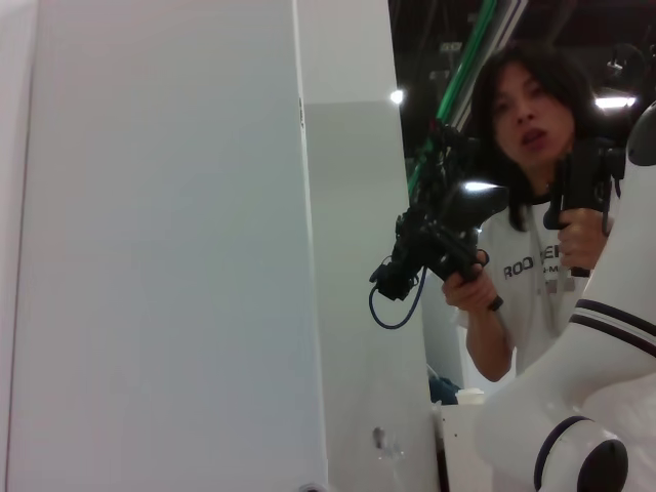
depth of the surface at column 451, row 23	207 in.
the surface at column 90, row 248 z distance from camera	33 in.
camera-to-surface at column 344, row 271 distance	79 in.
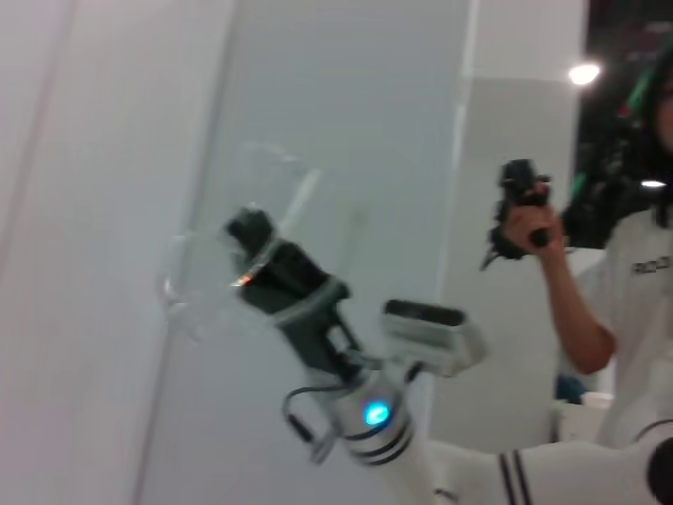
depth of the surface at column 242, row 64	41 in.
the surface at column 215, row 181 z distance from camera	40 in.
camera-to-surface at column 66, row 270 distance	28 in.
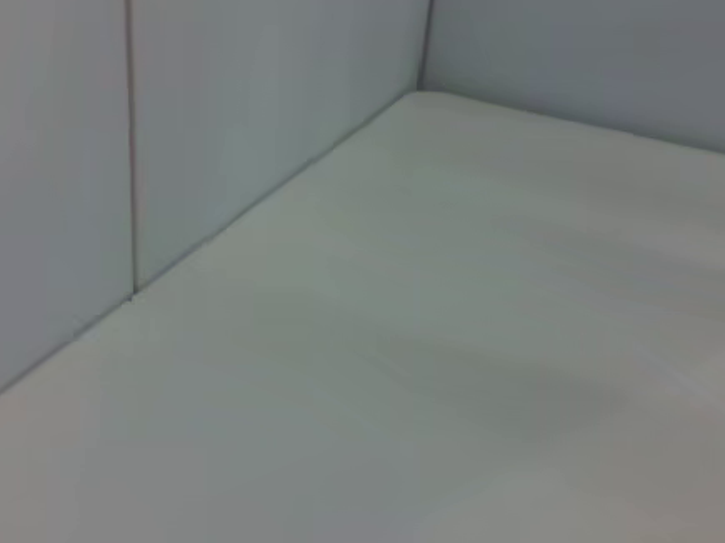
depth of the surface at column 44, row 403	16 in.
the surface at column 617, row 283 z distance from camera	22 in.
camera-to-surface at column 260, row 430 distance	16 in.
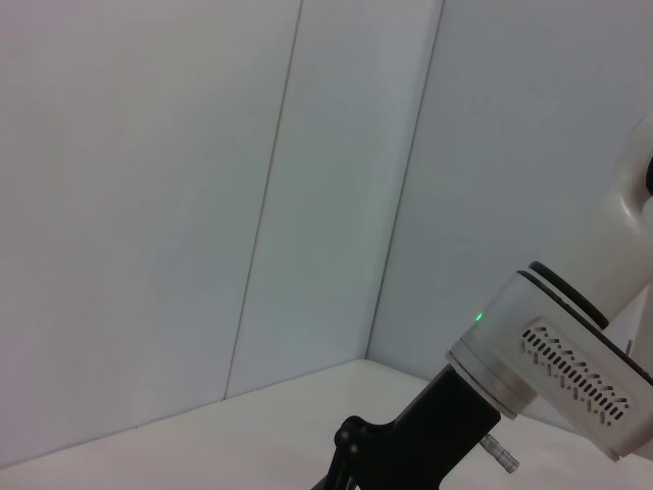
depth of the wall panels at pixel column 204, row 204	26 in.
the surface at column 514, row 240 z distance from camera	38 in.
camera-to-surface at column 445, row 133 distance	41 in.
